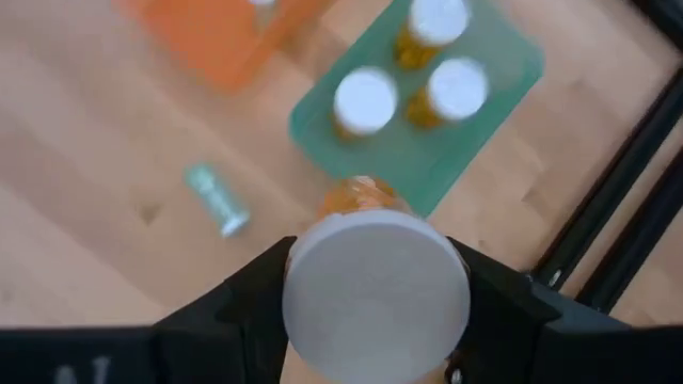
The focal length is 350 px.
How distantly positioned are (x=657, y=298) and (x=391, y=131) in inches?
12.77

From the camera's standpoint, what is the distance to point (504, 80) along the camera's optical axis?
34.3cm

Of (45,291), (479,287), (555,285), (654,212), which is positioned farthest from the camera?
(654,212)

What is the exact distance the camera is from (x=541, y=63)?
34.9 cm

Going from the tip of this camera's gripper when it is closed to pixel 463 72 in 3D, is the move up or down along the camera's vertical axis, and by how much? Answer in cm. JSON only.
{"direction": "up", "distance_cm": 10.9}

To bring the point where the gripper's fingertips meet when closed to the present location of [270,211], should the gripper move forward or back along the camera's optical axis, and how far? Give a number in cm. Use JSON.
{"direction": "forward", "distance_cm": 20.0}

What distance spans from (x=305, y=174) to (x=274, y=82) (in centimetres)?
8.8

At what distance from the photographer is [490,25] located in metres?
0.343

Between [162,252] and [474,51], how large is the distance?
0.344 m

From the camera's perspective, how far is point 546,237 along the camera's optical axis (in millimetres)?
342

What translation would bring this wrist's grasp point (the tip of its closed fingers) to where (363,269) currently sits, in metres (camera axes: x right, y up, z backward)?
(-0.006, 0.001, 0.030)

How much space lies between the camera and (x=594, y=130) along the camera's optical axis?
0.354 metres

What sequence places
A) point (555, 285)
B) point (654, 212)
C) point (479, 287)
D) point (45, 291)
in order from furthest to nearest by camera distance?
1. point (654, 212)
2. point (555, 285)
3. point (45, 291)
4. point (479, 287)

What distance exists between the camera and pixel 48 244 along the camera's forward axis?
0.285 metres

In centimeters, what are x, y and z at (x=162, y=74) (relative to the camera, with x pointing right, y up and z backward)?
(-15.6, 10.3, -30.2)

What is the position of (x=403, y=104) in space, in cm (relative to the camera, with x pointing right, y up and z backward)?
(5.9, 8.3, -32.9)

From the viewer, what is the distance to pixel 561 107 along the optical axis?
1.149ft

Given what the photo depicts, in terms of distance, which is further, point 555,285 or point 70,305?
point 555,285

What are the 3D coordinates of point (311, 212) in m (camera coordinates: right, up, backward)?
(-0.027, -0.019, -0.314)

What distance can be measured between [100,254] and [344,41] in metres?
0.284

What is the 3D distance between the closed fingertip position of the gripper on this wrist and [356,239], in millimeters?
32

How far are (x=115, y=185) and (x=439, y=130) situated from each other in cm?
29.3

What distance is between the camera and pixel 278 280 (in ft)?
0.244

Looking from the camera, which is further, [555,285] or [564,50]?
[564,50]

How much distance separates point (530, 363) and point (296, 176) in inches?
10.46

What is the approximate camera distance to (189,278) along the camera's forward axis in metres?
0.299

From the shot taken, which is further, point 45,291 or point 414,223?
point 45,291
